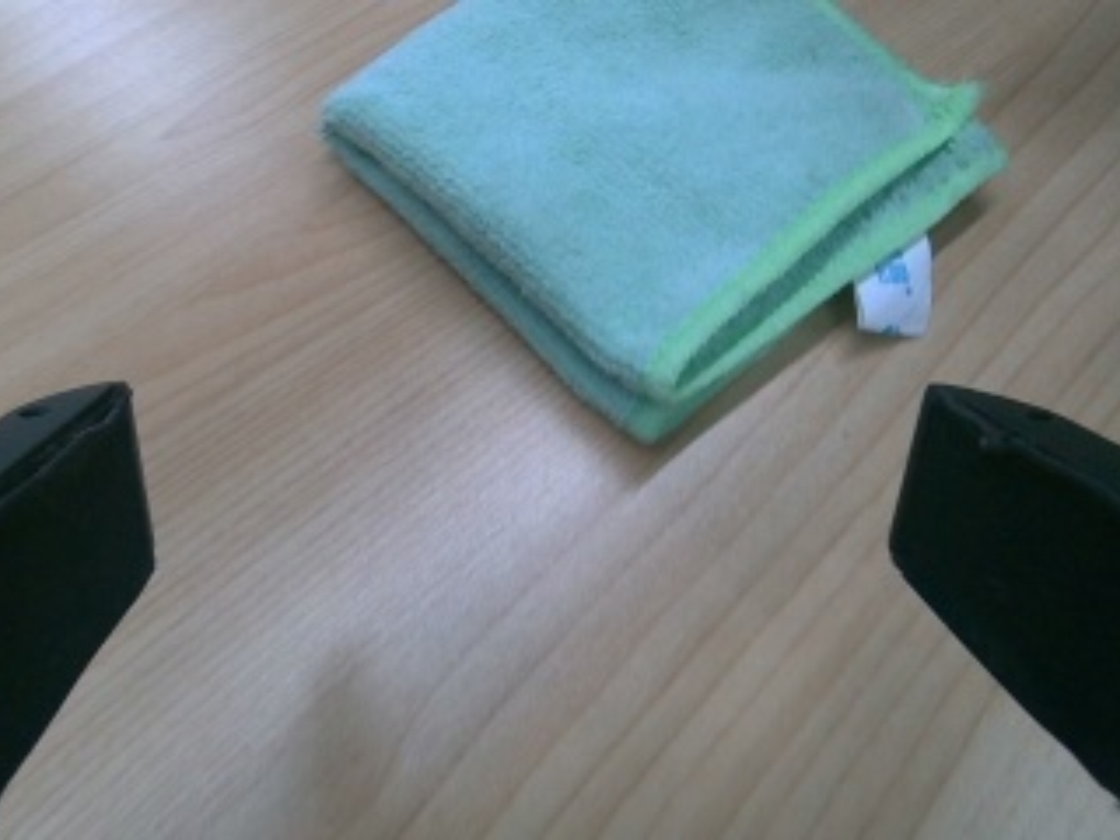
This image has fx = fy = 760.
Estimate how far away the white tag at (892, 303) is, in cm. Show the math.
Physical size ≈ 1.7 cm
Endpoints: (892, 257), (892, 334)
Size in the image = 334 − 257 = 77 px
Depth = focal length × physical size ÷ size in the image = 760 × 1.7 ÷ 77 = 16.8 cm
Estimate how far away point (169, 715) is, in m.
0.141
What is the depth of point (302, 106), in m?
0.214
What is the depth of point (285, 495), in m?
0.160
